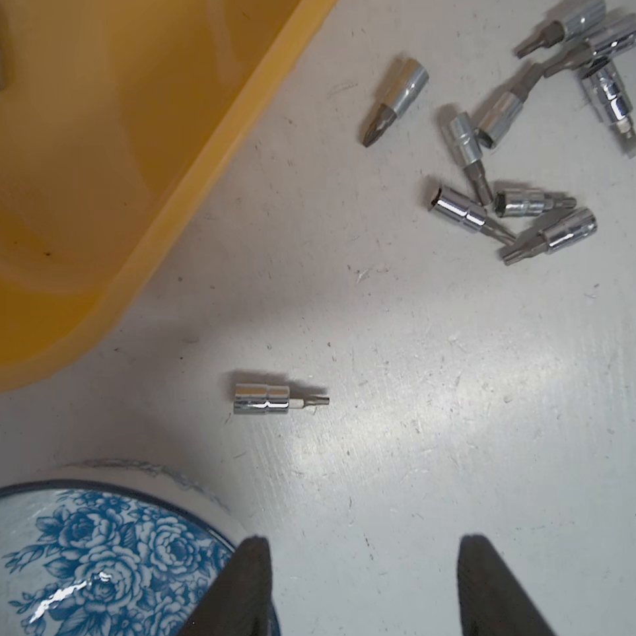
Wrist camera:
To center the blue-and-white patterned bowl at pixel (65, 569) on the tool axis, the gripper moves 10 centimeters to the left and 8 centimeters down.
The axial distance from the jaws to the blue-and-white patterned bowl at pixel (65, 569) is 4 centimeters.
